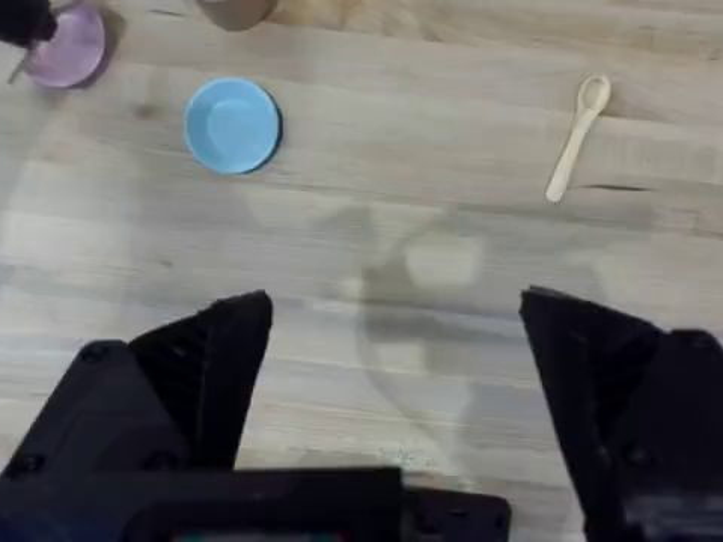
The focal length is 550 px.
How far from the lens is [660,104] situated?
44.4cm

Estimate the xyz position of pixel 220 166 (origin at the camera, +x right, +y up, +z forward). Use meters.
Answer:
(-0.117, 0.087, 0.465)

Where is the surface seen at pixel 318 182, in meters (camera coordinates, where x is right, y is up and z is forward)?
(-0.036, 0.075, 0.470)

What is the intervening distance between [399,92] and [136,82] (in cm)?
22.3

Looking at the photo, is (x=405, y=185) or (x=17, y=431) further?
(x=17, y=431)

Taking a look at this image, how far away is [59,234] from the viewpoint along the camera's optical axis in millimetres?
489

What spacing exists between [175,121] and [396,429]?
1.068 feet

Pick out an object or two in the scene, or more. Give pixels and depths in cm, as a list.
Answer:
- spoon (577, 136): 44.7 cm

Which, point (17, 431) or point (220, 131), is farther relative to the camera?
point (17, 431)

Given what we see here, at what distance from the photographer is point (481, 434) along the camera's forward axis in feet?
1.554

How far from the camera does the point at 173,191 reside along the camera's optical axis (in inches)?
18.88

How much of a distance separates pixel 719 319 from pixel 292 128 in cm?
39.6

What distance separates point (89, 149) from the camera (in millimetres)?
482

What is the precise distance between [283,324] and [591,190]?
0.934ft

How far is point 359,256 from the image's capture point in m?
0.471

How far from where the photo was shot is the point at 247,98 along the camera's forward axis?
18.23 inches

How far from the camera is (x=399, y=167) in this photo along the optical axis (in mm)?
464
